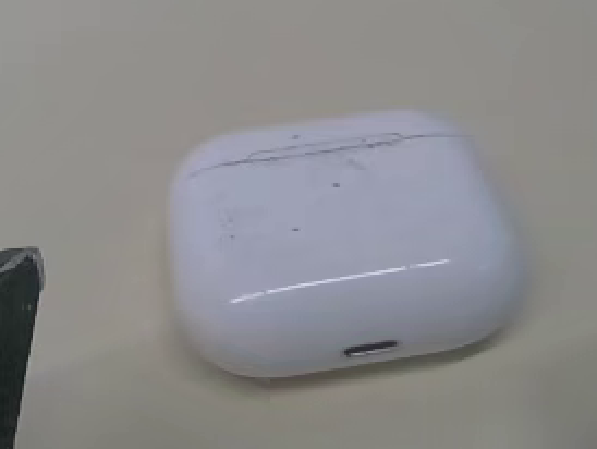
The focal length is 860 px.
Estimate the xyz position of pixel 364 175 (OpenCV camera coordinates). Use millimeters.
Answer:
(11, -8, 147)

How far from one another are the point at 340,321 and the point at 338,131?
4.3cm

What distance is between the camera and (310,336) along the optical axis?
12.7 centimetres

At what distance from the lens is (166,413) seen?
0.438 feet

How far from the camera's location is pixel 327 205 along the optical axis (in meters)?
0.142

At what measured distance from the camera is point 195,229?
0.140 m

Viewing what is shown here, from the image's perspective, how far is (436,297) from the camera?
129 millimetres

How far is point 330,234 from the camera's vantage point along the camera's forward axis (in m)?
0.137

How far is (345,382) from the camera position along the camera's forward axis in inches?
5.46

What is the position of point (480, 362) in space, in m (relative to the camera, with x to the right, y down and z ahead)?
(0.029, 0.022, 0.140)

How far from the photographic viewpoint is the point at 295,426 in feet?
0.436

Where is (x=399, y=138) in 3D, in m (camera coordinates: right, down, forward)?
(0.018, -0.015, 0.154)

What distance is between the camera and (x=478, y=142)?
0.172 metres
